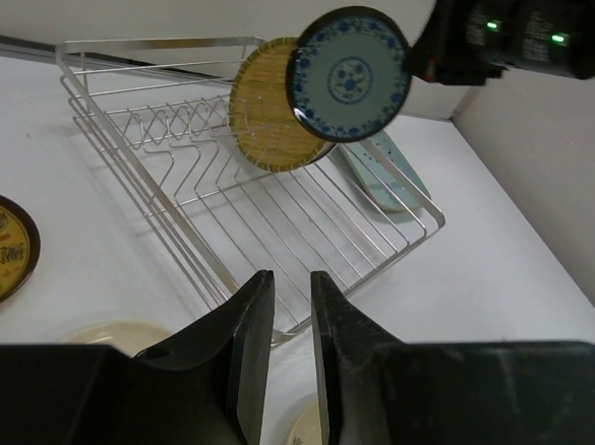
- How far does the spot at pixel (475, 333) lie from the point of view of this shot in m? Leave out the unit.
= 0.55
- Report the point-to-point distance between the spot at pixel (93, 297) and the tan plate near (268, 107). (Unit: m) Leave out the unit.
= 0.32
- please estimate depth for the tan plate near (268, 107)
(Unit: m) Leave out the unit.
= 0.55
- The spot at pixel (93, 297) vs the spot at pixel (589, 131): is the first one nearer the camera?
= yes
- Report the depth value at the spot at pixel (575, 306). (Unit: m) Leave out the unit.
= 0.70
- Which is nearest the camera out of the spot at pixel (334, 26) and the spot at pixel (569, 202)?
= spot at pixel (334, 26)
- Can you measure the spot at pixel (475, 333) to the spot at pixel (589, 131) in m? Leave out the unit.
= 0.49
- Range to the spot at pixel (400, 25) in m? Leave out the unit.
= 0.74
